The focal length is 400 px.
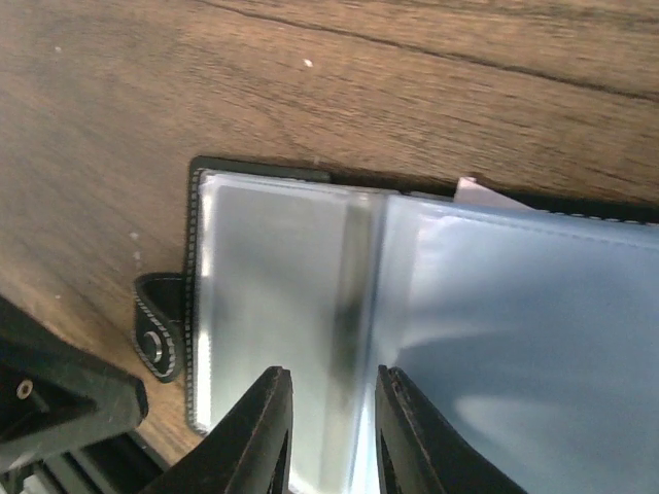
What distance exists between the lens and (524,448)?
82 millimetres

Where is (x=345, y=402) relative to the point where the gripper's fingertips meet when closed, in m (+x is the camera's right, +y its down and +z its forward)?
(0.003, 0.008, 0.013)

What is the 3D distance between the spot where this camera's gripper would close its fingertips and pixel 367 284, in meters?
0.027

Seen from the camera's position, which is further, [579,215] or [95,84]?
[95,84]

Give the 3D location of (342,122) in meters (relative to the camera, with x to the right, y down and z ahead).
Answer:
(0.004, -0.033, 0.107)

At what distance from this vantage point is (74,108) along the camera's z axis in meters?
0.175

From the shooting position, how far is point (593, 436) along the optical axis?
7.5cm

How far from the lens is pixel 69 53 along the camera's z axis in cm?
17.2

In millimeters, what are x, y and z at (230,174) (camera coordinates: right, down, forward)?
(-30, -22, 123)

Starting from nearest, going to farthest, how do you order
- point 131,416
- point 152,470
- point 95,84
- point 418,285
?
point 418,285, point 131,416, point 95,84, point 152,470

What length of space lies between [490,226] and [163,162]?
118 mm

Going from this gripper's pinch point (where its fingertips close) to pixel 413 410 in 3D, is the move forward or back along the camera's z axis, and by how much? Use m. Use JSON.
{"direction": "back", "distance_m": 0.024}

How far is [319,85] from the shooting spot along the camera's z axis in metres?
0.109

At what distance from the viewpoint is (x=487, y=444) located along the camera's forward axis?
86 millimetres

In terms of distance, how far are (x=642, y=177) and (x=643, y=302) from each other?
0.024 metres

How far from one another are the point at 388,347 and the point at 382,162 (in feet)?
0.152

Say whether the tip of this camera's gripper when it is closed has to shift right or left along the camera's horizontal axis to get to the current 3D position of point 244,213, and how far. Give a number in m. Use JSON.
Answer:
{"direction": "left", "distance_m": 0.026}

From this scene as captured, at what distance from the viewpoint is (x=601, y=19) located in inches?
2.96

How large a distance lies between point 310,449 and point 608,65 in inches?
4.66

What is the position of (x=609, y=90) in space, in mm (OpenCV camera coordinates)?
(54, -30, 76)

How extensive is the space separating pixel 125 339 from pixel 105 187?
6.7 centimetres

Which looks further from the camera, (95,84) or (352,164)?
(95,84)

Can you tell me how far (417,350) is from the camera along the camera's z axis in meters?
0.093

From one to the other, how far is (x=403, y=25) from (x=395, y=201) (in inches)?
1.66

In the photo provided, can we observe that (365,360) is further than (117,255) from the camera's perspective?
No

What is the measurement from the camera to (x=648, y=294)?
0.222 ft

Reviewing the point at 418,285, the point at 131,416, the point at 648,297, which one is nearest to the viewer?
the point at 648,297
